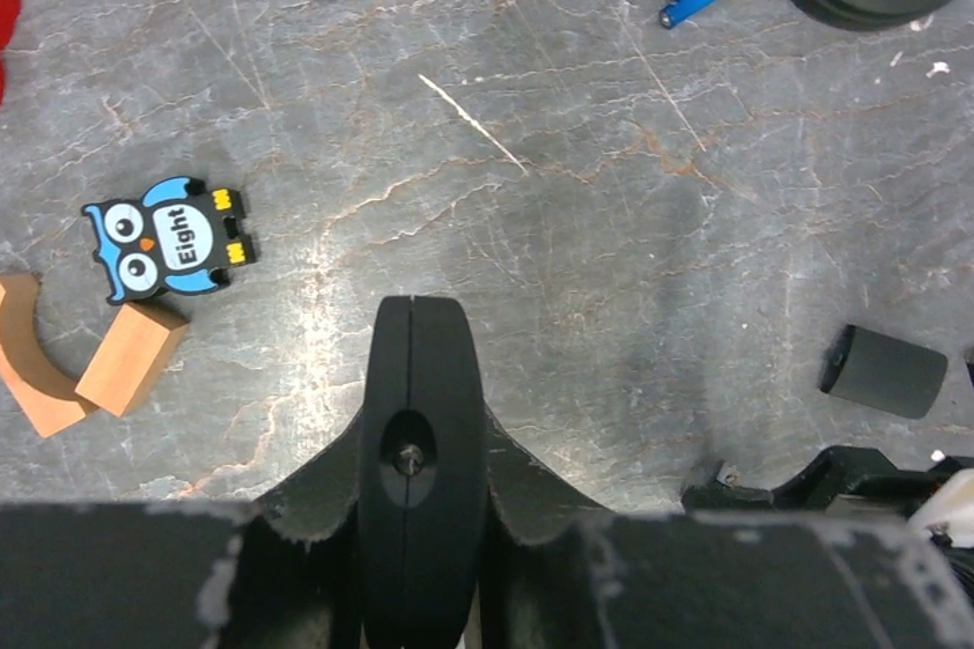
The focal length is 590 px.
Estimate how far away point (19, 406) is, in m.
0.295
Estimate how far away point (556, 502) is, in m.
0.080
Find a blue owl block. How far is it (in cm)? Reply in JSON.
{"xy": [173, 239], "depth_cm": 26.6}
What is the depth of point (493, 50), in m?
0.276
